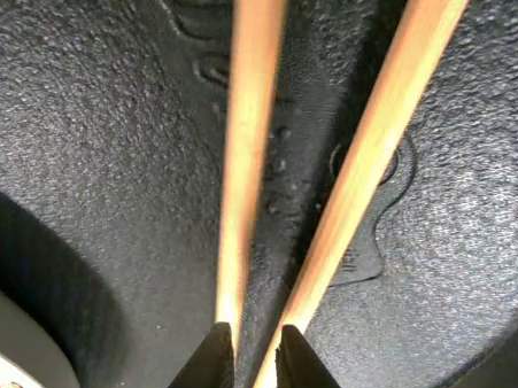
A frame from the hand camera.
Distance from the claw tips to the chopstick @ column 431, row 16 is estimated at 0.079 m.
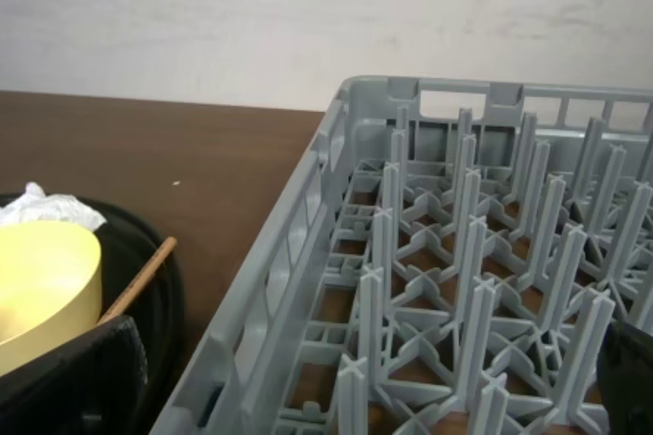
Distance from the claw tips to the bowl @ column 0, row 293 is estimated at 0.344 m.
